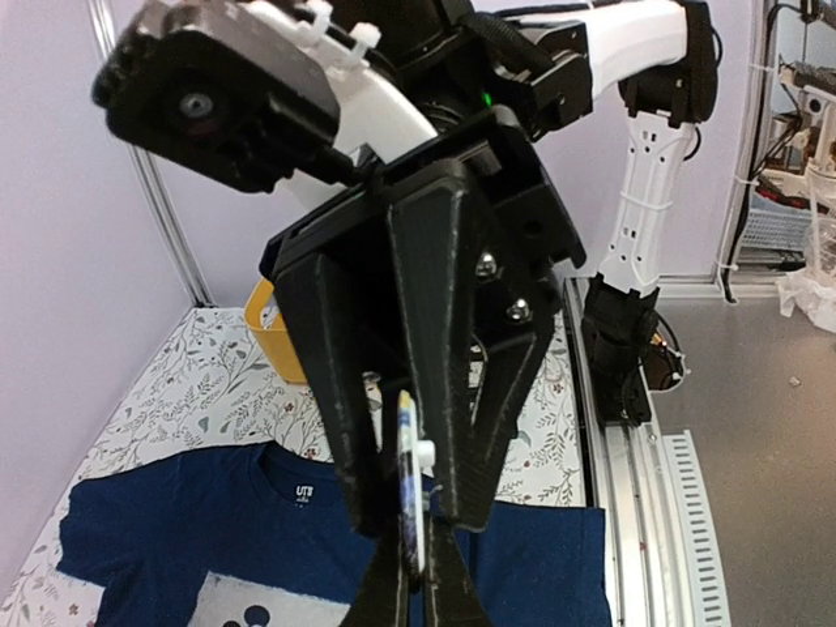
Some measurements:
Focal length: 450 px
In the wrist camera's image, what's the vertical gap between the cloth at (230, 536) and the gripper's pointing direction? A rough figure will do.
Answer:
down 13 inches
